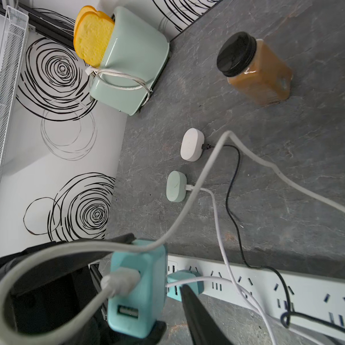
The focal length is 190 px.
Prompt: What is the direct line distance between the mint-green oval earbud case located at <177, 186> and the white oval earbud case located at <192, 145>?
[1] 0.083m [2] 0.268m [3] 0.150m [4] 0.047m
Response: [1]

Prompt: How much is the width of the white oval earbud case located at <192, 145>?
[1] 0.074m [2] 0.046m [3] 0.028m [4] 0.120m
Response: [2]

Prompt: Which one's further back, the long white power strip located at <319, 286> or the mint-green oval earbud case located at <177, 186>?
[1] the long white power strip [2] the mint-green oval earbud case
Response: [2]

